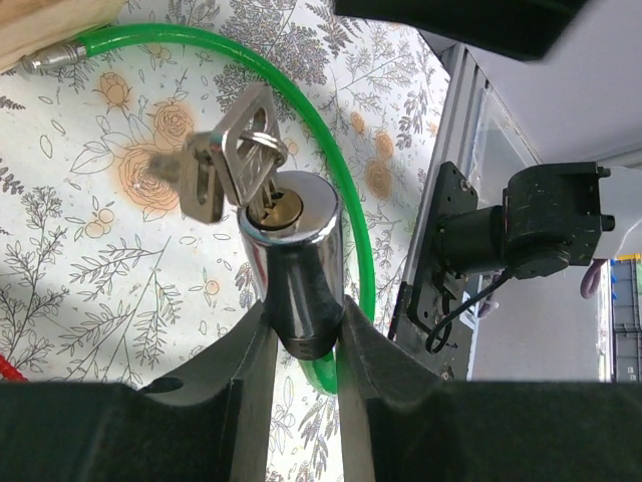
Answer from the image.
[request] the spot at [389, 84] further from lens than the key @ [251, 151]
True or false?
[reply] true
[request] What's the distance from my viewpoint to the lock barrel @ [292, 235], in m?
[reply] 0.098 m
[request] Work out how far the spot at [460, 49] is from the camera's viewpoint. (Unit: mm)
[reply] 592 mm
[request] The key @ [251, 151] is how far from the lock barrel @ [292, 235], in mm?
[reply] 21 mm
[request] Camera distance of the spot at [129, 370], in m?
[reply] 0.230 m
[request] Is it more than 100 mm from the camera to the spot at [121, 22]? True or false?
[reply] true
